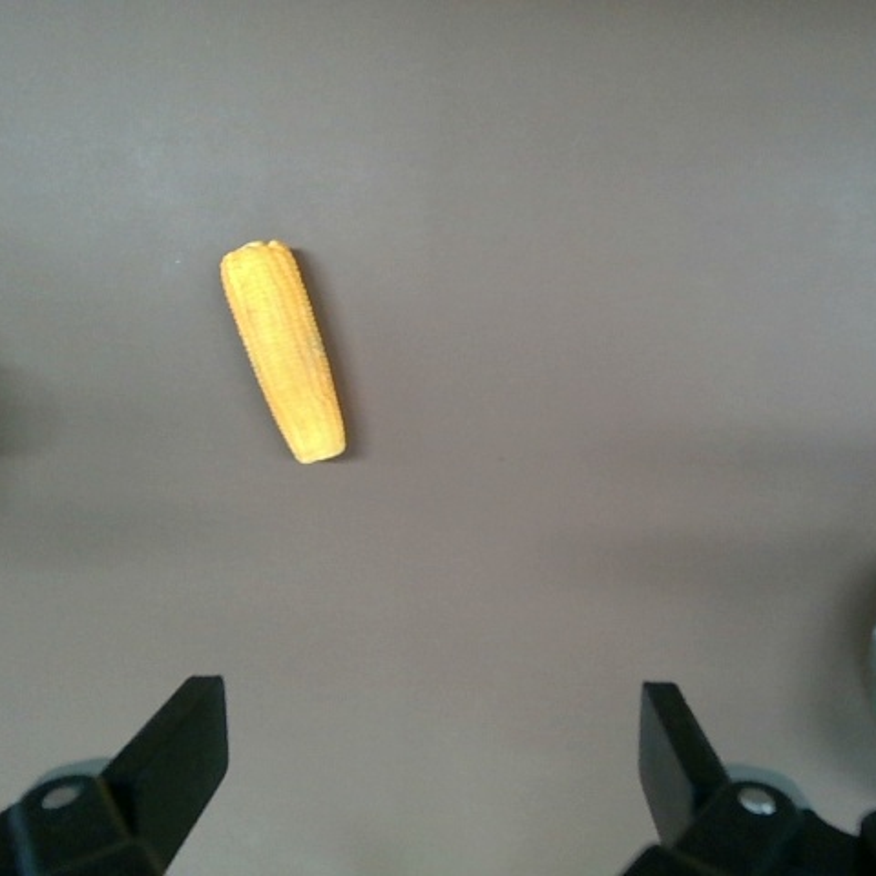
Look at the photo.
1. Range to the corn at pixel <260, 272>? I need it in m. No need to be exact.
~0.47 meters.
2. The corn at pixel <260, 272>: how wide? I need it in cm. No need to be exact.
~5 centimeters.
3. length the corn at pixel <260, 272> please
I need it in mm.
~152 millimeters.
